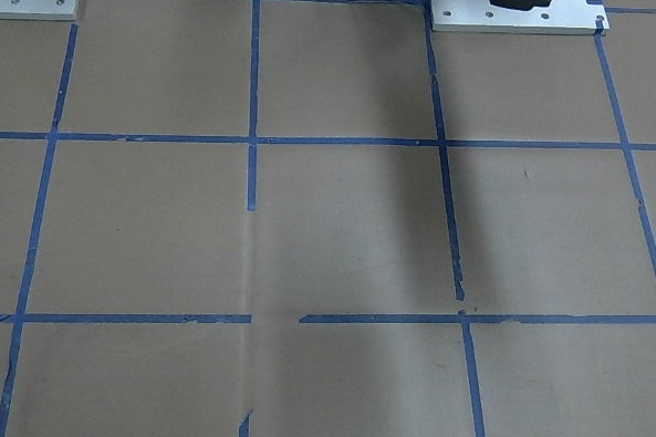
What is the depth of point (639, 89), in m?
1.038
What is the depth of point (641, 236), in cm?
92.8
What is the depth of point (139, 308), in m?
0.854
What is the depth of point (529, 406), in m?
0.821
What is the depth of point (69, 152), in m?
0.950
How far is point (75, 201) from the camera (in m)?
0.913
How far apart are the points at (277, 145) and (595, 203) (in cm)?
39.9
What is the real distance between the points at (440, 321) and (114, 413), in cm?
36.4
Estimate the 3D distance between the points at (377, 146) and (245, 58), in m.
0.218
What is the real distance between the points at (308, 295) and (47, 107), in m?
0.418
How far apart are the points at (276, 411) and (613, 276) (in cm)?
42.2
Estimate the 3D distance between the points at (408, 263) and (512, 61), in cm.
34.6
